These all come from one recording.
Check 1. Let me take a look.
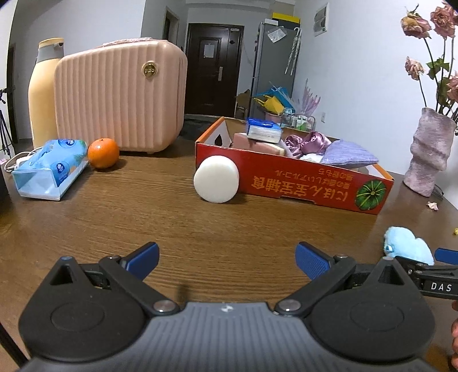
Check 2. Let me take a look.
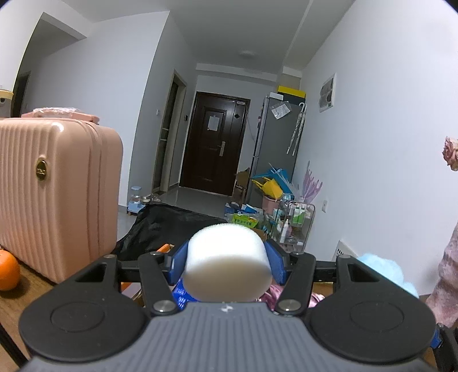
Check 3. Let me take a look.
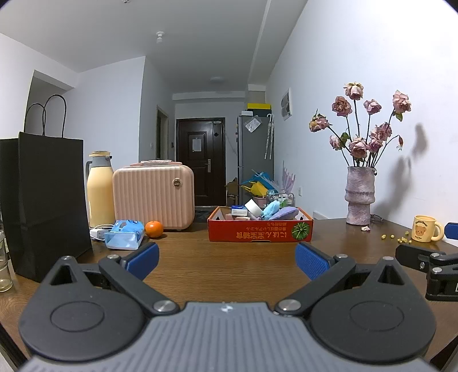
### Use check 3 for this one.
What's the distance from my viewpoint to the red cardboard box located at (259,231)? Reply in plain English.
64.3 cm from the camera.

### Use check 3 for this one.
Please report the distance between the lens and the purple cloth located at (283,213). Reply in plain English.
It's about 64.1 cm away.

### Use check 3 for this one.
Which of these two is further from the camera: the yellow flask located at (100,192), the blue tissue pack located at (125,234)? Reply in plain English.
That would be the yellow flask.

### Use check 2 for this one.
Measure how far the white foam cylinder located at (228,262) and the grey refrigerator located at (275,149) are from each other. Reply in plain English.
roughly 274.8 cm

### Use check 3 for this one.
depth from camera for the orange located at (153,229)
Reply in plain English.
I'd estimate 67.4 cm.

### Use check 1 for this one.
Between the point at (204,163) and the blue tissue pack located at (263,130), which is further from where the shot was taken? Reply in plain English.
That would be the blue tissue pack located at (263,130).

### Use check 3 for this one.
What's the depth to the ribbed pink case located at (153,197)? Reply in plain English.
Maybe 73.8 cm.

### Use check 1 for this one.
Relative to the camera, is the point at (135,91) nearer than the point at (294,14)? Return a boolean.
True

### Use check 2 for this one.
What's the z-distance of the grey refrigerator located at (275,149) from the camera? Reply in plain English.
272.7 cm.

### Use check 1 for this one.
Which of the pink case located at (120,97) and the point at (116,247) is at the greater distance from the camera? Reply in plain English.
The pink case located at (120,97).

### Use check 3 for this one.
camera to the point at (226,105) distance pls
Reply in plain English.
Maybe 490.3 cm.

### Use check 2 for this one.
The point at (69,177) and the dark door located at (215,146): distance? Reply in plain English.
They're about 442.9 cm apart.

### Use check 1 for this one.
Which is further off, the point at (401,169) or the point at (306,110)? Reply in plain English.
The point at (306,110) is the more distant one.

